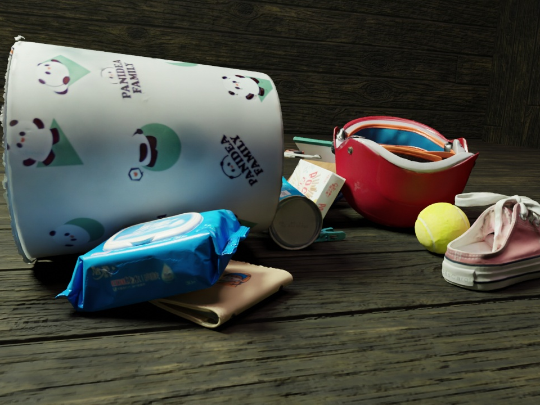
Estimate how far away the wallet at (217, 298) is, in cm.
46.8
